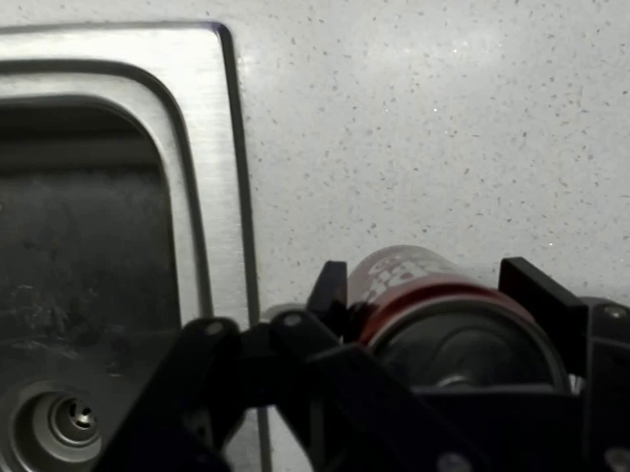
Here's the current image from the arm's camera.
Depth-wise, point x=321, y=227 or point x=407, y=329: which comes first? -> point x=407, y=329
Need the farther of point x=393, y=51 and point x=417, y=323 from the camera. -> point x=393, y=51
What depth does the camera see point x=579, y=305 at? Give it in millimetres. -> 122
